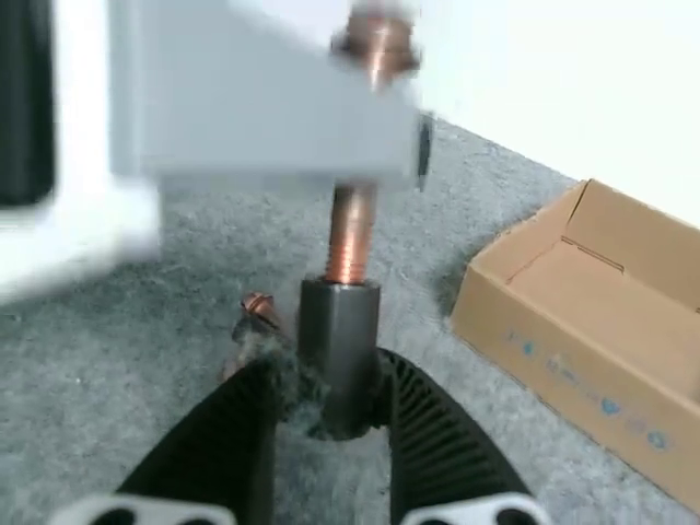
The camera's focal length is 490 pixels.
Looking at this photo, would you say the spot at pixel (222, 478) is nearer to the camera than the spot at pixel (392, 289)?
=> yes
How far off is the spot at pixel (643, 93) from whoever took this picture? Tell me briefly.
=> Somewhere near 42.3 cm.
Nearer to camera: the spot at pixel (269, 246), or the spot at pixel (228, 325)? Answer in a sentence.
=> The spot at pixel (228, 325) is closer.
